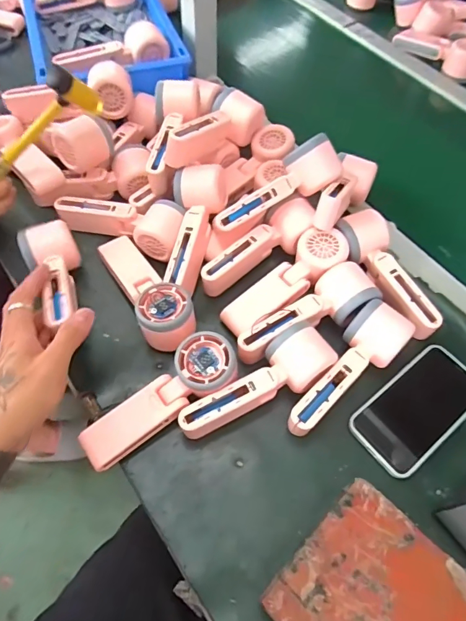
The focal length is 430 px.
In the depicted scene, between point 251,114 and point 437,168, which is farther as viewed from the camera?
point 437,168

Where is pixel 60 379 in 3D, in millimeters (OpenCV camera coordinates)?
(-148, 59, 374)

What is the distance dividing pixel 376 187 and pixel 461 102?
0.94 meters

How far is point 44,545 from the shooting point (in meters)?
1.00

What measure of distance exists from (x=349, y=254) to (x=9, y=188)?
0.41 m

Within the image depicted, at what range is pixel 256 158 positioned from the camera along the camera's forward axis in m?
0.59

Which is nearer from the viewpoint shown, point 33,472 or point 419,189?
point 33,472

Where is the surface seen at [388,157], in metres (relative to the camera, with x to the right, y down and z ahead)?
(0.577, -0.570, 1.614)

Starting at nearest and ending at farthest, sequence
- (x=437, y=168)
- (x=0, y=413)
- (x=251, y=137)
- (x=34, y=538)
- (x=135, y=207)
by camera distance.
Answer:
1. (x=0, y=413)
2. (x=135, y=207)
3. (x=251, y=137)
4. (x=34, y=538)
5. (x=437, y=168)

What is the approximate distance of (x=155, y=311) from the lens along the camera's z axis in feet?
1.48

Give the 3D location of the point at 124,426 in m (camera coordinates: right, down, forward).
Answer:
(-0.103, 0.110, 0.413)

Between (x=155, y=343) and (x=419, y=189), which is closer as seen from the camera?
(x=155, y=343)

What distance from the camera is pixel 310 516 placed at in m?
0.39

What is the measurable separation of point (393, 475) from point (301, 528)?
0.10m

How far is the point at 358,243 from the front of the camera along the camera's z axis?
0.51m

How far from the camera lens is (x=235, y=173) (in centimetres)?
58.2

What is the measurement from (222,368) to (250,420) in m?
0.07

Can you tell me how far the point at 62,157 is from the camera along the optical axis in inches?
21.26

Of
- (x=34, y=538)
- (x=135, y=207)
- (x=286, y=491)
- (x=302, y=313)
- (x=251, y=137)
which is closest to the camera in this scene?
(x=286, y=491)

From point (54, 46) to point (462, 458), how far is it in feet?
2.69

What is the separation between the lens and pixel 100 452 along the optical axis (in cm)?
40.2

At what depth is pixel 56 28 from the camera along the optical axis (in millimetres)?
714

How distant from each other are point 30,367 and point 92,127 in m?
0.31
